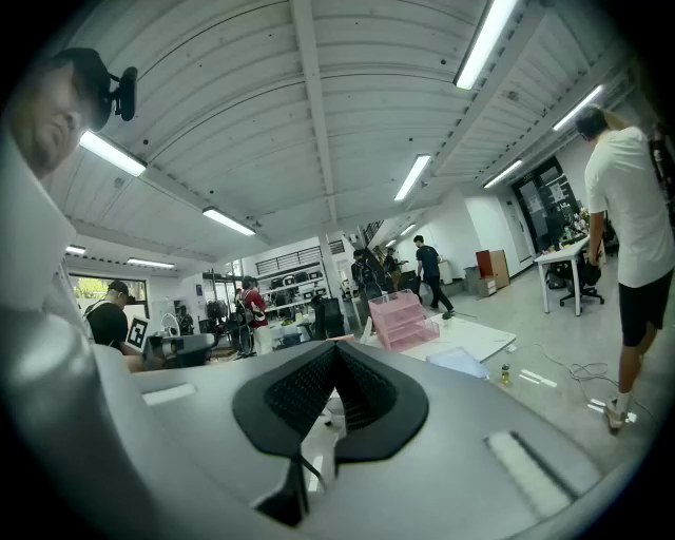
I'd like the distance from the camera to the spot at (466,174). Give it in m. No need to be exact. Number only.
2.98
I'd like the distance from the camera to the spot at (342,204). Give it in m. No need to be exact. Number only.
3.44
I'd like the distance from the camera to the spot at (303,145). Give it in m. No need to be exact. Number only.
1.67
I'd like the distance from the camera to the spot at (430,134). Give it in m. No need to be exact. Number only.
1.76
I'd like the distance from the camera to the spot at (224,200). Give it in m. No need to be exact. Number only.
2.17
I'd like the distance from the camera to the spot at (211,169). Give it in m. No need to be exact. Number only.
1.50
